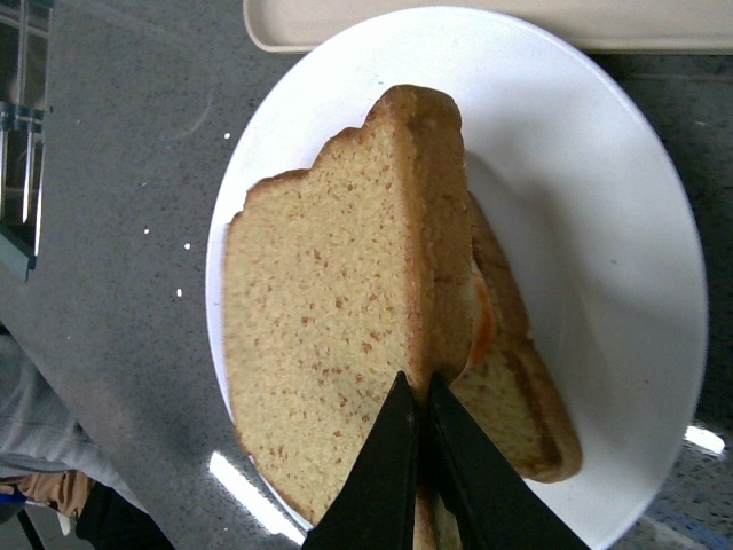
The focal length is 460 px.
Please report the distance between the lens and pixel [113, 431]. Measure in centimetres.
43.4 centimetres

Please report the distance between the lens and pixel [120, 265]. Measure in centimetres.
40.2 centimetres

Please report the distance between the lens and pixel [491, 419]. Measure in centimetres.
13.4 centimetres

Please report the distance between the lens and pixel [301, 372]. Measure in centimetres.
13.7 centimetres

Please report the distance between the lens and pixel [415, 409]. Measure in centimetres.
8.6 centimetres

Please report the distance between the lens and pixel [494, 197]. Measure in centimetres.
16.6 centimetres

